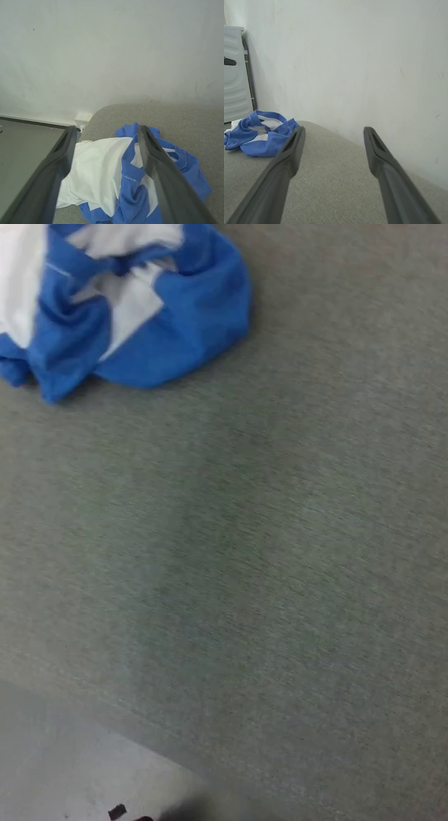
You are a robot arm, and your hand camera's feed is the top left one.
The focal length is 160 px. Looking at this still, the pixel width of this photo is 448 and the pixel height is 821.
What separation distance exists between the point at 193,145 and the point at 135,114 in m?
0.17

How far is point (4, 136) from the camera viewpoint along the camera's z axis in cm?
105.6

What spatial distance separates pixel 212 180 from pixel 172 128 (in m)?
0.13

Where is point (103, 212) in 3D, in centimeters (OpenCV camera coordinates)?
(-1.3, 15.2, 23.9)

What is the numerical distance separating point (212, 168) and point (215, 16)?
320 mm

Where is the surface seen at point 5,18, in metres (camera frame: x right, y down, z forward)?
(-0.371, -0.324, 0.518)

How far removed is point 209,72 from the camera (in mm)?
422

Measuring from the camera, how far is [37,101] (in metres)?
0.86

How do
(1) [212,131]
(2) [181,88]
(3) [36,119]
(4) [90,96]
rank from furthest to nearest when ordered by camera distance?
(3) [36,119] → (4) [90,96] → (2) [181,88] → (1) [212,131]

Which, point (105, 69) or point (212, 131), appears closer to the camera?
point (212, 131)

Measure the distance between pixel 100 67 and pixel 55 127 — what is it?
62.1cm

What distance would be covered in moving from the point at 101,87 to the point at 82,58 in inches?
5.20

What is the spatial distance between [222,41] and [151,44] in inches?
6.66

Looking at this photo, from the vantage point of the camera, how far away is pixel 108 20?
41.4 cm

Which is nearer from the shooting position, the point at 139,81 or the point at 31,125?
the point at 139,81

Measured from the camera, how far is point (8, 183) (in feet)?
2.61

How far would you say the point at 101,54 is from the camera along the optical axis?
1.646 ft

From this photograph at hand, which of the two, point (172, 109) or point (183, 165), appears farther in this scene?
point (172, 109)

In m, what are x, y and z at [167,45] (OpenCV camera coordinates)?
(0.147, -0.177, 0.409)

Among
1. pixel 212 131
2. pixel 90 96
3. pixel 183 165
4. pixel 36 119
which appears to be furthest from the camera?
pixel 36 119

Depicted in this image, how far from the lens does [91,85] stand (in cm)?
62.4

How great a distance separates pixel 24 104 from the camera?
0.92 m

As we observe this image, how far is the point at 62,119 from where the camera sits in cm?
92.0
